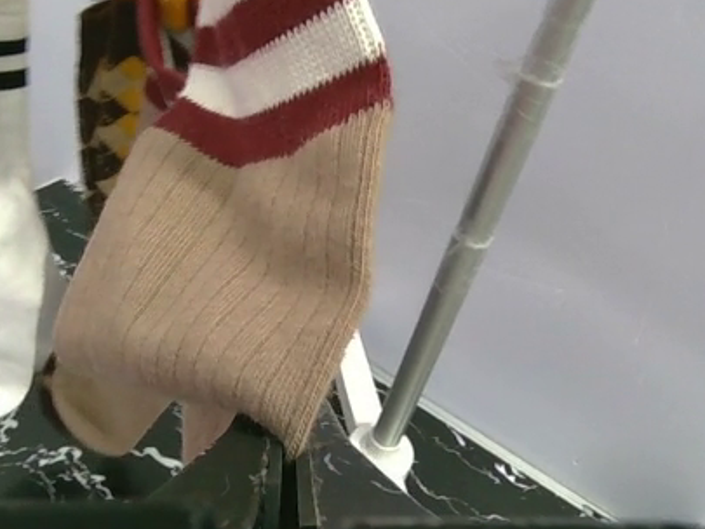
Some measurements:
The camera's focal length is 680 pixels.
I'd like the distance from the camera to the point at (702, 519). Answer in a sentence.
From where the picture was taken, the point at (702, 519) is about 24.8 inches away.
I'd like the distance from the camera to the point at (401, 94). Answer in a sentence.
From where the picture was taken, the point at (401, 94) is about 23.0 inches away.
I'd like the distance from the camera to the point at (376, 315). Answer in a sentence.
From where the picture was taken, the point at (376, 315) is about 27.8 inches away.
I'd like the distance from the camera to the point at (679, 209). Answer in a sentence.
From where the picture was taken, the point at (679, 209) is about 20.5 inches away.
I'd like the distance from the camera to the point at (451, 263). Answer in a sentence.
From where the picture was taken, the point at (451, 263) is about 16.7 inches away.
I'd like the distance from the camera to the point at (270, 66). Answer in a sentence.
From where the picture was taken, the point at (270, 66) is about 4.9 inches away.
